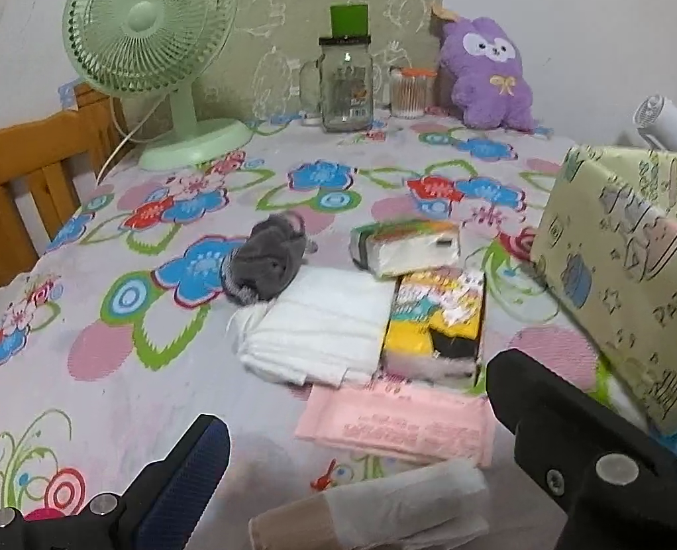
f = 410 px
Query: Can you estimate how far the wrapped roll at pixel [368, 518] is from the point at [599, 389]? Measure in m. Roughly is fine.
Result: roughly 0.15 m
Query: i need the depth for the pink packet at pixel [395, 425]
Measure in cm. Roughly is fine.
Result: roughly 17 cm
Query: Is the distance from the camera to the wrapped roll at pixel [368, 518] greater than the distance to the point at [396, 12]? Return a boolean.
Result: false
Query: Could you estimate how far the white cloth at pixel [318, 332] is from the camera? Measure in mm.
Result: roughly 202 mm
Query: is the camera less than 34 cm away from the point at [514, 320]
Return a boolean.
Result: true
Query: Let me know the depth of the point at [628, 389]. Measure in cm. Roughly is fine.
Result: roughly 18 cm
